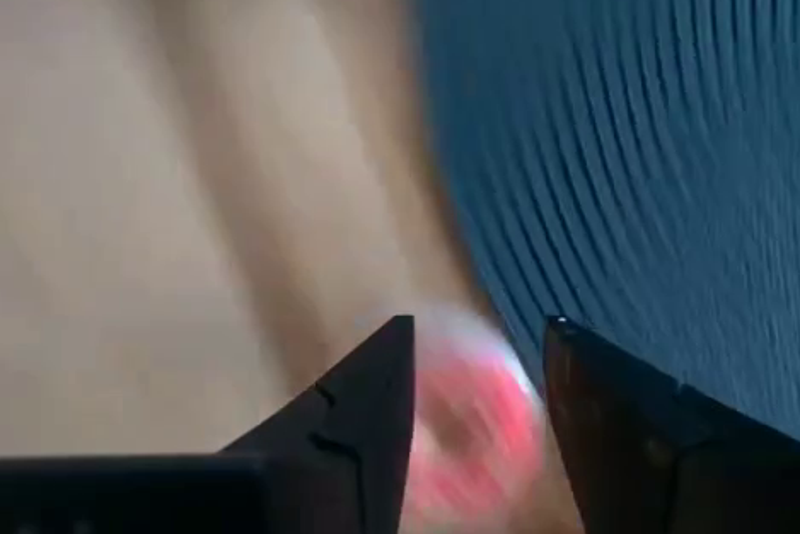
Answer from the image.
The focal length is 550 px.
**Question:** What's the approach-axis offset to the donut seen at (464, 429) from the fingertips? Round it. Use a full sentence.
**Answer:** Looking down the gripper's axis, the fingertips are behind the donut seen at (464, 429) by 0.03 meters.

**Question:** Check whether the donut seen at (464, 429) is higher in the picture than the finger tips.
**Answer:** No.

